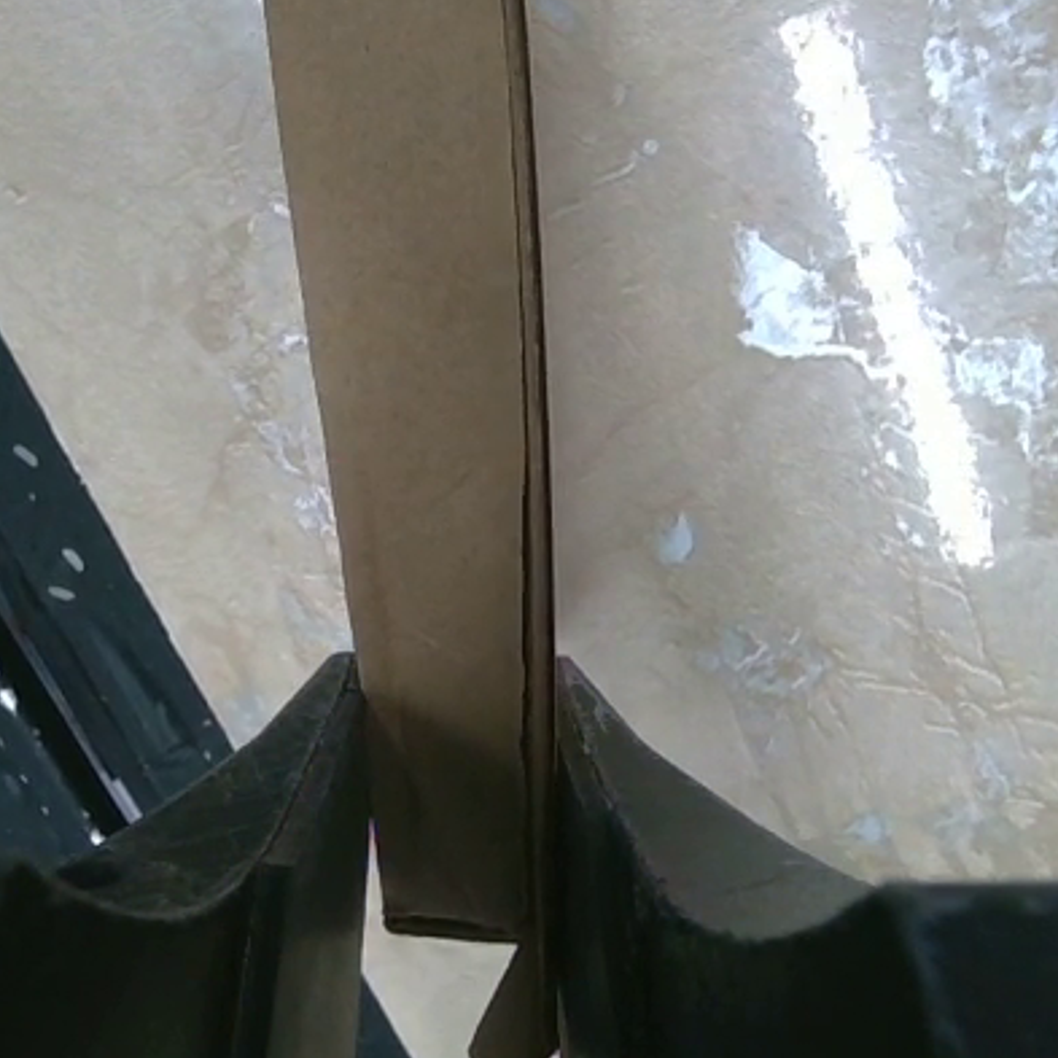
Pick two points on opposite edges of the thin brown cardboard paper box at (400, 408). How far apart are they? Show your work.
True size ≈ 2.4 cm
Opposite edges: (323, 417), (542, 393)
Size in pixels = sqrt((542 - 323)^2 + (417 - 393)^2) = 220 px
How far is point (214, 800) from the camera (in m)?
0.090
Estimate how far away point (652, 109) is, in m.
0.176
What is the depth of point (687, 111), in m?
0.175
